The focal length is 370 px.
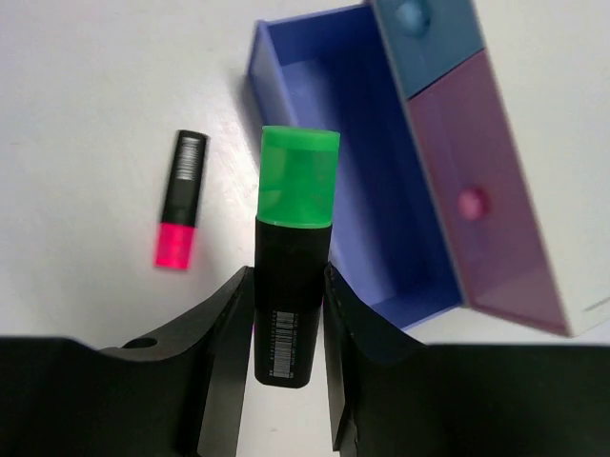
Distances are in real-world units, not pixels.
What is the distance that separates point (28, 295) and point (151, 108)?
0.16 m

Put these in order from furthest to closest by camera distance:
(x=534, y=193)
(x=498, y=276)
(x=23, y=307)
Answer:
(x=23, y=307) → (x=498, y=276) → (x=534, y=193)

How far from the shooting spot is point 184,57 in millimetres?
293

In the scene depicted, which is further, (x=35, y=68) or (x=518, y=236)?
(x=35, y=68)

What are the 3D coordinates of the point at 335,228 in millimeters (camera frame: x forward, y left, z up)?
(321, -25, 5)

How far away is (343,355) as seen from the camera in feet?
0.21

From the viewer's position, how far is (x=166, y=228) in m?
0.28

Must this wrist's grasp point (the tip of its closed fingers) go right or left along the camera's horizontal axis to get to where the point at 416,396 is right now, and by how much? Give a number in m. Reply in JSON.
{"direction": "right", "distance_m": 0.016}

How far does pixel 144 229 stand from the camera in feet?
0.93

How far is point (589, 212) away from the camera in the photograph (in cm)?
18.9

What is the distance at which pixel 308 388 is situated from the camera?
1.028ft

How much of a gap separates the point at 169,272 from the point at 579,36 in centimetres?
29.5

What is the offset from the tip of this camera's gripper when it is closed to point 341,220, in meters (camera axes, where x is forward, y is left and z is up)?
(0.173, -0.038, 0.028)

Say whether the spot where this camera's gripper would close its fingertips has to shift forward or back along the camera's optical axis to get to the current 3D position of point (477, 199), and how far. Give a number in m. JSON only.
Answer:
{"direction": "forward", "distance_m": 0.064}

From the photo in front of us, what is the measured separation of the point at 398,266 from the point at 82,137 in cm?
27.5

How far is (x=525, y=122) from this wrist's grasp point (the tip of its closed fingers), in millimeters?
138

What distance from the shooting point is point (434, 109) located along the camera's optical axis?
0.23 m

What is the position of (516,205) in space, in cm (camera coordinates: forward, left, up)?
(19.6, -11.1, 1.5)

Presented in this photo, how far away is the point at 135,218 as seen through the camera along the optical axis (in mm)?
282

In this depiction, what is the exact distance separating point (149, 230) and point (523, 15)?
27.0 centimetres

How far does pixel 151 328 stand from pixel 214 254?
74mm

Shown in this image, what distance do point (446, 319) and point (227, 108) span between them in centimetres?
27.1

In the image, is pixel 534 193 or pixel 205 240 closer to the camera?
pixel 534 193

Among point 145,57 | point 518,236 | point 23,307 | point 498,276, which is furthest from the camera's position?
point 145,57

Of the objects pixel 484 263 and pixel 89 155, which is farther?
pixel 89 155

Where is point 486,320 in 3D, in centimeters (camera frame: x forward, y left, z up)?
(36.0, -17.6, -8.4)

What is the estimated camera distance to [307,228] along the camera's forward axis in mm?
127
